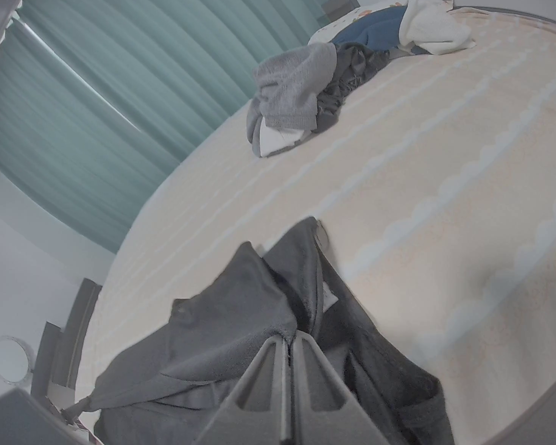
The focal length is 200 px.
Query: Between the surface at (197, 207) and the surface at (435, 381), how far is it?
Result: 50.2 cm.
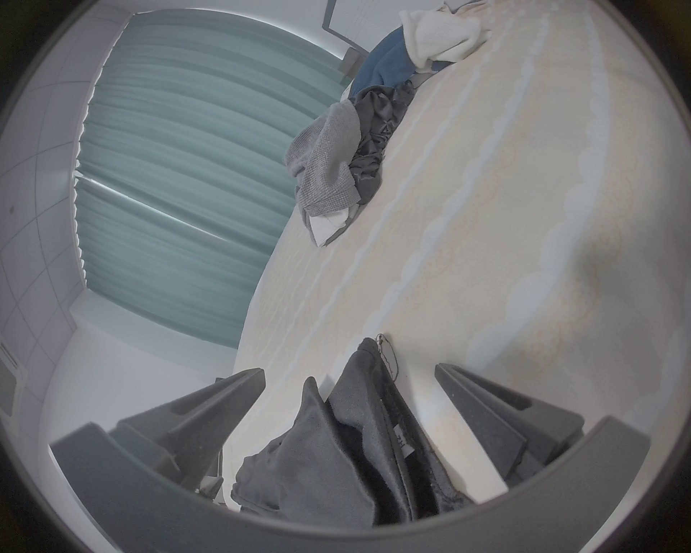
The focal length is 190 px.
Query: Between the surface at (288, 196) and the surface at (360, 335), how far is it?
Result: 151.4 cm.
